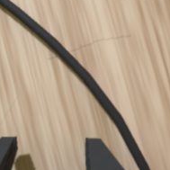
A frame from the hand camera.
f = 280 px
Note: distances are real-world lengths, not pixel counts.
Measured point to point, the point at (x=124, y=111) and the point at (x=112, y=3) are 0.050 m apart.
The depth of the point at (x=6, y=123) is 0.133 m.
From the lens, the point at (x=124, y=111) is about 0.127 m away.
